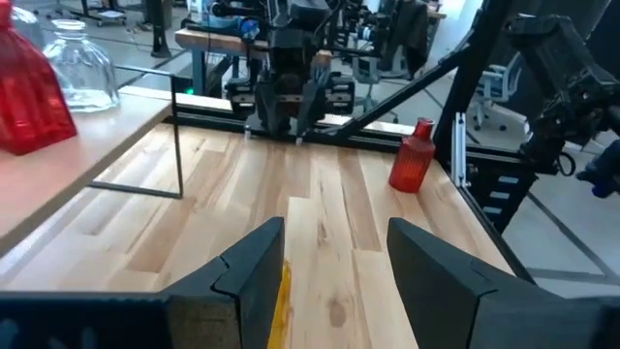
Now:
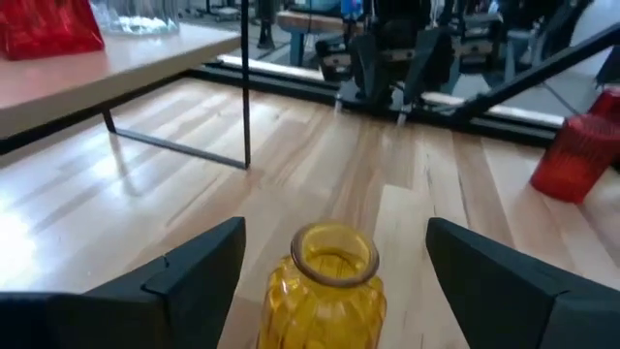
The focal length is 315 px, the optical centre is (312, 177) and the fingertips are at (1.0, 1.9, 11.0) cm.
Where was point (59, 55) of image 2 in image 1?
[49, 145]
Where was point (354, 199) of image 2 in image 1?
[268, 211]
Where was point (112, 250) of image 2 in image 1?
[87, 280]
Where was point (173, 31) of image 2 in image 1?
[118, 105]
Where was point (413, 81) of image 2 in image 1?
[302, 118]
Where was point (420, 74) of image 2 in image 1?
[307, 114]
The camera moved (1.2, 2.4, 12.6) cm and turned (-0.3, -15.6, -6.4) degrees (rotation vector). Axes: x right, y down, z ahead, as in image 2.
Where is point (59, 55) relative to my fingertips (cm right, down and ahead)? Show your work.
Same point in image 1: (49, 145)
Lens distortion: small
Without the rotation = (49, 145) rotated by (0.3, 15.6, 6.4) degrees = (174, 128)
Disparity in x = 174 - 59 = 115 px
Pixels from centre = 174 - 312 = -138 px
Depth = (focal length * move right - pixels from centre * move ahead) / disparity = (315 * 1.2 - (-138) * 12.6) / 115 = (378 - (-1738.8)) / 115 = 2116.8 / 115 = 18.4 cm
Right of the camera ≈ -15.0 cm
Down from the camera ≈ -7.2 cm
Offset = (right, down, depth) - fingertips = (-15.0, -7.2, 18.4) - (1.0, 1.9, 11.0) = (-16.0, -9.1, 7.4) cm
Between the fingers? no
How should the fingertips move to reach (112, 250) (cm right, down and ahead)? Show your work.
Same point in image 1: (87, 280)
Lens distortion: small
Without the rotation = (87, 280) rotated by (0.3, 15.6, 6.4) degrees = (190, 246)
Disparity in x = 190 - 112 = 78 px
Pixels from centre = 190 - 312 = -122 px
Depth = (focal length * move right - pixels from centre * move ahead) / disparity = (315 * 1.2 - (-122) * 12.6) / 78 = (378 - (-1537.2)) / 78 = 1915.2 / 78 = 24.6 cm
Right of the camera ≈ -15.8 cm
Down from the camera ≈ 5.8 cm
Offset = (right, down, depth) - fingertips = (-15.8, 5.8, 24.6) - (1.0, 1.9, 11.0) = (-16.8, 3.9, 13.6) cm
Between the fingers? no
